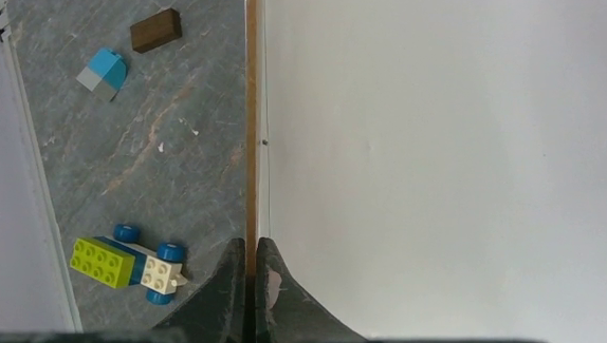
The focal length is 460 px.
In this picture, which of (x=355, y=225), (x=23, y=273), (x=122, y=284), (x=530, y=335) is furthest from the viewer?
(x=23, y=273)

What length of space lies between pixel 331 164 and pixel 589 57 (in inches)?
7.95

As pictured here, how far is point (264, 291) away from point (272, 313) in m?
0.01

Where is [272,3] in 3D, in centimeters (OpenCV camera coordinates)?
(-3.2, -16.3, 45.1)

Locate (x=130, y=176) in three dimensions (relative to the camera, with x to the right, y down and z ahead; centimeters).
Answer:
(-19.9, 0.6, 50.8)

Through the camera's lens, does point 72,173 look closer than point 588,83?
No

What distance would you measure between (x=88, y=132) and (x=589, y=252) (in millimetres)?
515

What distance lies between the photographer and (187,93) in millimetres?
490

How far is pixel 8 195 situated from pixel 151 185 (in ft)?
0.83

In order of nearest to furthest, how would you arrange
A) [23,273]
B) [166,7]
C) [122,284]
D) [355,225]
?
[355,225]
[122,284]
[166,7]
[23,273]

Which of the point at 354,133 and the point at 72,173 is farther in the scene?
the point at 72,173

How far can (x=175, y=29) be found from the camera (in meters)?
0.49

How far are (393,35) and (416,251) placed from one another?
0.18 m

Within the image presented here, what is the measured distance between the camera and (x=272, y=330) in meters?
0.08

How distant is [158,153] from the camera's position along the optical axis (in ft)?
1.63

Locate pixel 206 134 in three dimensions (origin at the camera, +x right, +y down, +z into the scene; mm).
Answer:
(-103, -39, 477)

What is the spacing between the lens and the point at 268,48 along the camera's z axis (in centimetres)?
44.6

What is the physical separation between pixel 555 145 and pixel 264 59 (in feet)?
0.84

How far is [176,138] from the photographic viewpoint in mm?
490

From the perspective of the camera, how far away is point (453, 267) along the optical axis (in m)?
0.36

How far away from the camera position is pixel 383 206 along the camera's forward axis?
1.264 ft

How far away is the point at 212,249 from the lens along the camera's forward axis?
46.1 cm

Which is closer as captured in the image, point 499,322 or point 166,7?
point 499,322
